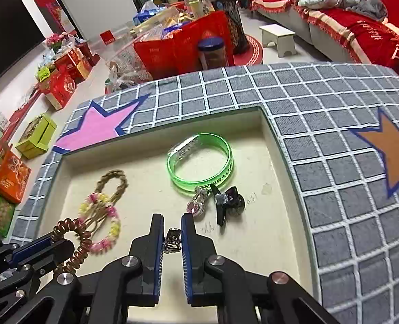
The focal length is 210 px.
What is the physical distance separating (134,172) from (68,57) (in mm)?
2439

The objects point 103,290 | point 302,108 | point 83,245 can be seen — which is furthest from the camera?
point 302,108

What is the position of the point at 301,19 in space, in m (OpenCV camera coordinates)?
(0.757, -0.989, 1.092)

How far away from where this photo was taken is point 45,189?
0.929 ft

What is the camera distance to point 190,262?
0.267 feet

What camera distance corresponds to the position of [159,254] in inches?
3.40

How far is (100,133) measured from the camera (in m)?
0.34

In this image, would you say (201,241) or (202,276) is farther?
(201,241)

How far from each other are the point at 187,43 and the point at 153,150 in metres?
0.50

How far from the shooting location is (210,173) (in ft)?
0.76

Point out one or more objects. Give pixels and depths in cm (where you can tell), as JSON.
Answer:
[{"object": "black clip", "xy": [229, 205], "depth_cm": 18.8}, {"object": "pink gem charm", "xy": [197, 205], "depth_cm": 19.9}, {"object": "beaded pink-yellow bracelet", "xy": [105, 225]}, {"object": "green bangle", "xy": [200, 164]}, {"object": "small metal hair clip", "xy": [173, 241], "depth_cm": 13.4}, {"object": "braided tan band", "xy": [111, 184]}]

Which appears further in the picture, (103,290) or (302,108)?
(302,108)

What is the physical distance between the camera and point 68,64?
189.6 centimetres

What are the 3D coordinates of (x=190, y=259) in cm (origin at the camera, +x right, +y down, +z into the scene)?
(-0.3, 4.2, 8.2)

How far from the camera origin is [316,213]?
0.18 metres

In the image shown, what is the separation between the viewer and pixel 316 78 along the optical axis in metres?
0.30

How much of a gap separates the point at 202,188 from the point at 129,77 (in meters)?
0.70

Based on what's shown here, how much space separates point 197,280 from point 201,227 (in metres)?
0.12
